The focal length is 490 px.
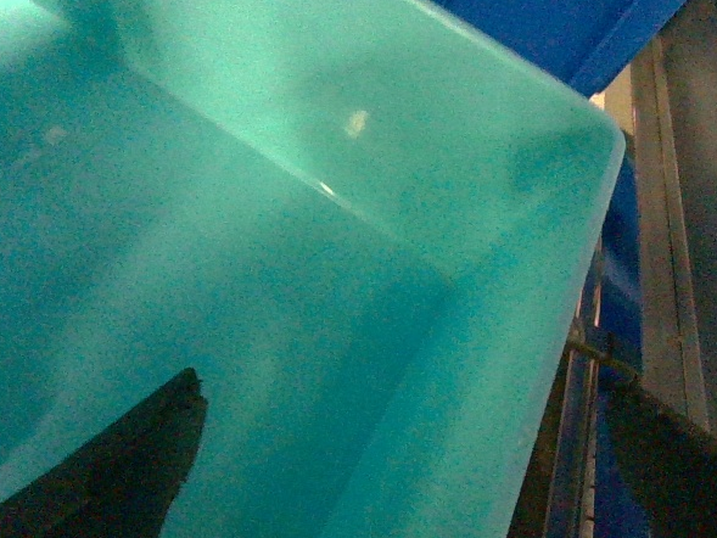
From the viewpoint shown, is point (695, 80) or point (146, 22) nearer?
point (146, 22)

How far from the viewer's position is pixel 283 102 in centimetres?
20.7

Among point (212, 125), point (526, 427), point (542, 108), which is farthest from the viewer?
point (212, 125)

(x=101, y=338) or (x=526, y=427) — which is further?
(x=101, y=338)

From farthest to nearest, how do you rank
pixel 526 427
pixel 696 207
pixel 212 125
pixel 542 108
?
pixel 696 207 → pixel 212 125 → pixel 542 108 → pixel 526 427

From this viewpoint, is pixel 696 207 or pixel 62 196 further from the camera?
pixel 696 207

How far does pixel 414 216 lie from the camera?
0.714ft

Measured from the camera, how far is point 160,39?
0.212 meters

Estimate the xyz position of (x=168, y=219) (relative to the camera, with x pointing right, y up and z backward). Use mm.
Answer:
(-80, 21, -207)

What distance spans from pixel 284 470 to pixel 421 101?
14.2 centimetres

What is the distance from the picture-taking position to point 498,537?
0.094 metres

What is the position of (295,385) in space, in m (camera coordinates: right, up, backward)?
(-0.024, -0.045, -0.188)

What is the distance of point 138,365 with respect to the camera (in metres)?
0.177

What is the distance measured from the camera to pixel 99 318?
0.594ft

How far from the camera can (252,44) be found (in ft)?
0.623

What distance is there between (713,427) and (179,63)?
307mm

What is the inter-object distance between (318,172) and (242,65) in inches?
2.16

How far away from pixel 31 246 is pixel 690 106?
47.4 cm

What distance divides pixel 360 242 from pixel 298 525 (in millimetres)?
118

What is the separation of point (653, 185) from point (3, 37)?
0.414m

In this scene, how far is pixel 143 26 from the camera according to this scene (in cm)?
21.1

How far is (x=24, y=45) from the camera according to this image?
22.6cm

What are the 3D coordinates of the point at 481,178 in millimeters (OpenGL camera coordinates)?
(48, 35, -191)
